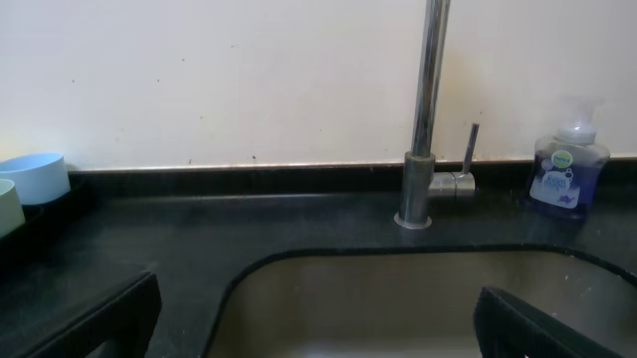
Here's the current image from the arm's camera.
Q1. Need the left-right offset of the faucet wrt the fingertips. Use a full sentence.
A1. The arm's lateral step to align the jaws with the faucet is 12.6 cm to the right.

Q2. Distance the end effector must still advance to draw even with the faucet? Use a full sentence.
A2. Projected onto the approach axis, the distance from the fingertips to the faucet comes to 27.8 cm.

